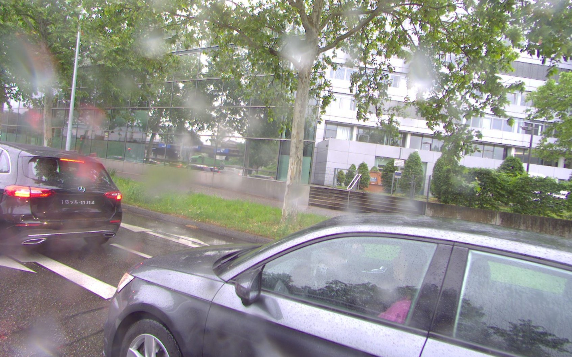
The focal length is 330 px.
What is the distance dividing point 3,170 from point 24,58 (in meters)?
15.5

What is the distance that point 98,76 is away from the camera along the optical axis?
16.1 metres

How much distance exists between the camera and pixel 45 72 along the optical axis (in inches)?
662

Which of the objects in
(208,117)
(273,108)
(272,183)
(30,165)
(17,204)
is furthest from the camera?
(208,117)

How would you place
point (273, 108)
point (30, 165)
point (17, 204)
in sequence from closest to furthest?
point (17, 204)
point (30, 165)
point (273, 108)

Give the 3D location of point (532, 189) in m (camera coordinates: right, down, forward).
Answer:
(10.47, 0.46, 14.65)

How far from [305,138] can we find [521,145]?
48.9 meters

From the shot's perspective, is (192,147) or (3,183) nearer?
(3,183)

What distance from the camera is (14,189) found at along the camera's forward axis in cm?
419

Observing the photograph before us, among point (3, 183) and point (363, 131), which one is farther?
point (363, 131)

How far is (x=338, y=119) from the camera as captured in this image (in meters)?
44.1

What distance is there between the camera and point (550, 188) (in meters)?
14.4

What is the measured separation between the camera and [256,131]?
2960 centimetres

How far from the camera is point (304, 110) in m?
9.86

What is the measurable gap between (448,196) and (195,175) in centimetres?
1632

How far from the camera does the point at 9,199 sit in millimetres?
4125

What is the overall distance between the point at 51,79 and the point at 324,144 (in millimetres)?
28527

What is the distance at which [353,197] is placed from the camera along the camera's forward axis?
1929cm

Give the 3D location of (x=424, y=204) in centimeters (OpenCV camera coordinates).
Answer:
(676, 123, 1665)

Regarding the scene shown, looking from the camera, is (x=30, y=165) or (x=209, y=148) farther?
(x=209, y=148)

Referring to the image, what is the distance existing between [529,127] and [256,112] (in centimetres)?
2090

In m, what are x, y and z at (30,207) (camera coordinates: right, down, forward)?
(-3.41, 0.37, 4.32)

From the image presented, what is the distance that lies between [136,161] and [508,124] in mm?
25974
